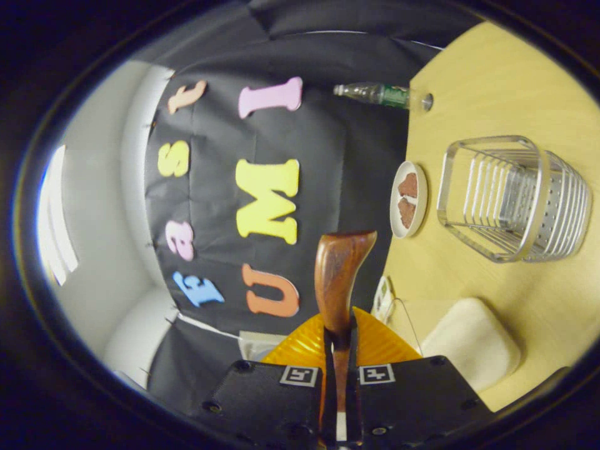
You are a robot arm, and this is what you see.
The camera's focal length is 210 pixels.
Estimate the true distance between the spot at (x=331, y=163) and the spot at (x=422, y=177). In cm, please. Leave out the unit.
37.3
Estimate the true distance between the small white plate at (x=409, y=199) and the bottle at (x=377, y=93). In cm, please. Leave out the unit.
31.4
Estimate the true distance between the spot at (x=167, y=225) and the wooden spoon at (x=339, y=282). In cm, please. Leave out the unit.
120.1
